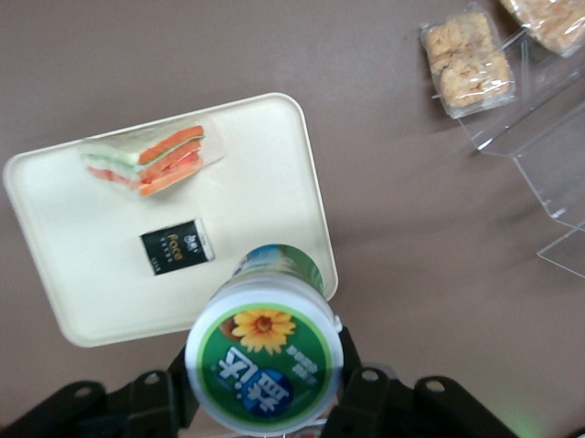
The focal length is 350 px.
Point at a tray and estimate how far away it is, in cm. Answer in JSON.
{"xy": [257, 198], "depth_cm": 43.8}
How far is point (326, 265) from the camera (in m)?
0.45
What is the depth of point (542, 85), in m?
0.40
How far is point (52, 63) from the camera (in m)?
0.42
